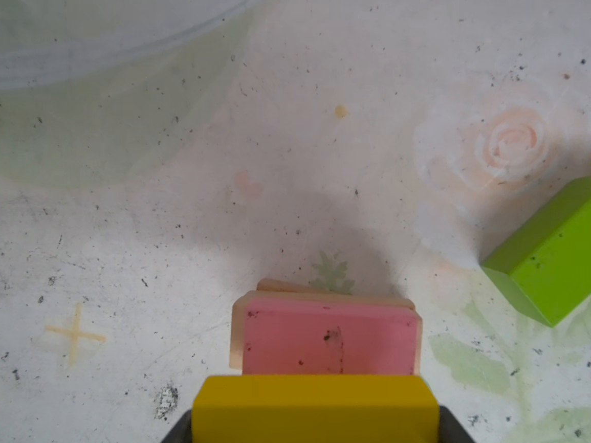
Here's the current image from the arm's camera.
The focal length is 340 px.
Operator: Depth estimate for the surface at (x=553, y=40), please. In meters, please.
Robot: 0.164
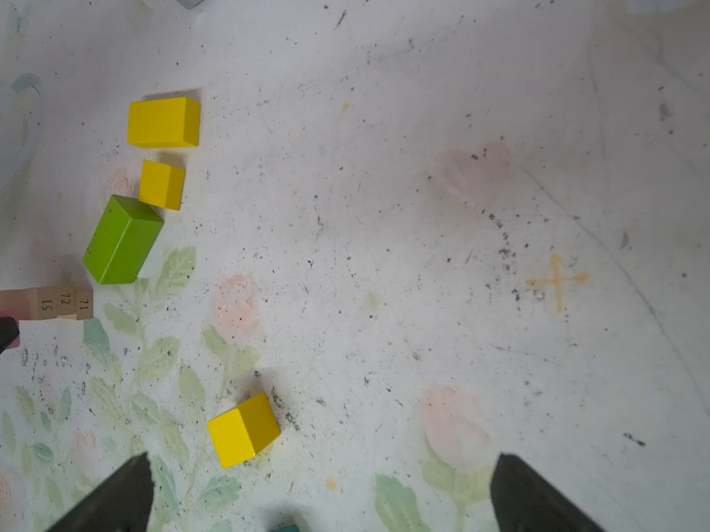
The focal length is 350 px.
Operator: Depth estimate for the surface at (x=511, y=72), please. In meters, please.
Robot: 0.190
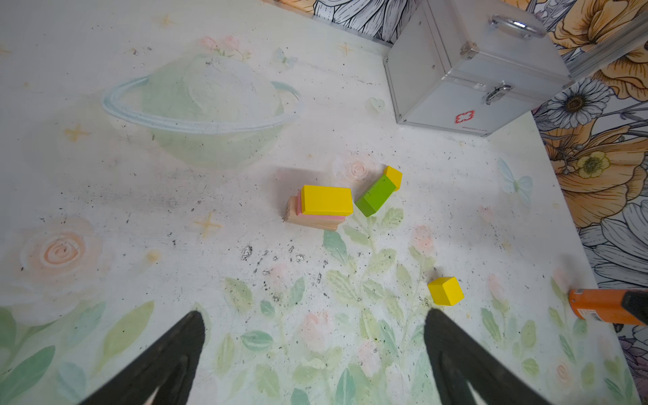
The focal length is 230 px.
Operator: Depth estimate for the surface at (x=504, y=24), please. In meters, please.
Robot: 0.355
